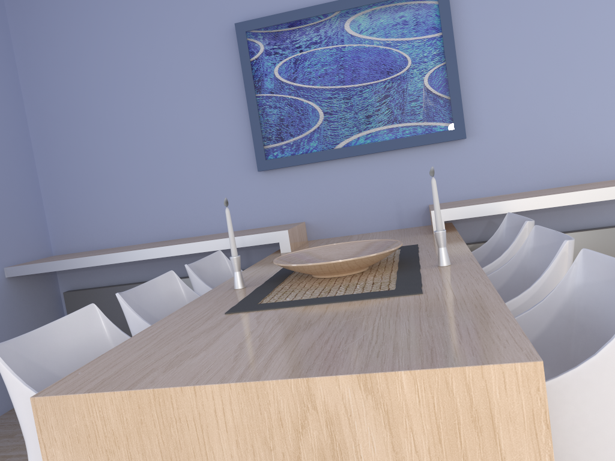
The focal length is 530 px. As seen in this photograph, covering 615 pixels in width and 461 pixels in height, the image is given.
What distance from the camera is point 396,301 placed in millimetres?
1448

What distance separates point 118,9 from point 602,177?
312 cm

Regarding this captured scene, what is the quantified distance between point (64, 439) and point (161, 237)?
2531mm

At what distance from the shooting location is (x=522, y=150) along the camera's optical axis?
3.05 m

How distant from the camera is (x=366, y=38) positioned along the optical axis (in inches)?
121

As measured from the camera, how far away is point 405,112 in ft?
10.1

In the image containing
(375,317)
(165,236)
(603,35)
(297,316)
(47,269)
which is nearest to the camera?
(375,317)

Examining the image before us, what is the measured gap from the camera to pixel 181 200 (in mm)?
3496

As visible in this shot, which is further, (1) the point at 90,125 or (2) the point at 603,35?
(1) the point at 90,125

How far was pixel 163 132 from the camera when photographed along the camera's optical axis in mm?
3465

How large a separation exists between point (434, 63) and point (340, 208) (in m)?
1.00

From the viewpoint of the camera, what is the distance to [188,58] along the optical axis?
3.38 m

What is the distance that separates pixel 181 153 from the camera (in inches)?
136

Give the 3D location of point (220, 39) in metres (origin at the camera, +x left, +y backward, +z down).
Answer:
(0.54, -3.32, -1.19)

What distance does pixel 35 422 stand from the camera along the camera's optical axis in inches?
43.7

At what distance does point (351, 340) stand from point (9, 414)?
281 cm

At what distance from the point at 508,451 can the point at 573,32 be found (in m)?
2.72

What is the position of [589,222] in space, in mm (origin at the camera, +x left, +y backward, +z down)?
(-1598, -3019, -43)

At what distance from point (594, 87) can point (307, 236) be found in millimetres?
1832

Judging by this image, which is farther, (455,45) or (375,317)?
(455,45)

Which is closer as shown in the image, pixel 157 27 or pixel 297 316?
pixel 297 316

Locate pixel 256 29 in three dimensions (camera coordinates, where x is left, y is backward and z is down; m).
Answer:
(0.31, -3.20, -1.21)

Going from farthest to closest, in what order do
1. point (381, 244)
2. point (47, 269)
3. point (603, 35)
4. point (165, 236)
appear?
point (165, 236) → point (47, 269) → point (603, 35) → point (381, 244)
